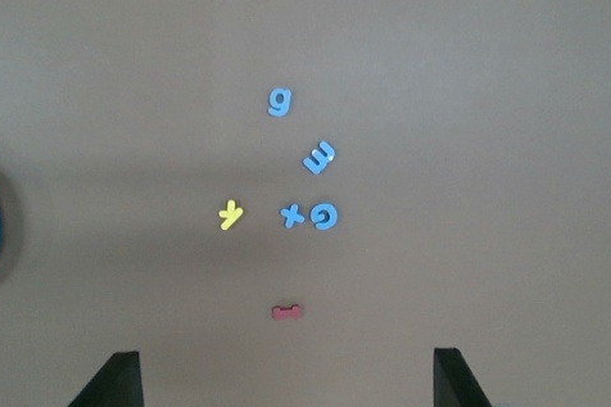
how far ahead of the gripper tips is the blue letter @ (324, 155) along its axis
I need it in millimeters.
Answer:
436 millimeters
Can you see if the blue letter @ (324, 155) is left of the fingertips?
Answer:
no
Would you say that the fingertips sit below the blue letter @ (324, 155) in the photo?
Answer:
yes
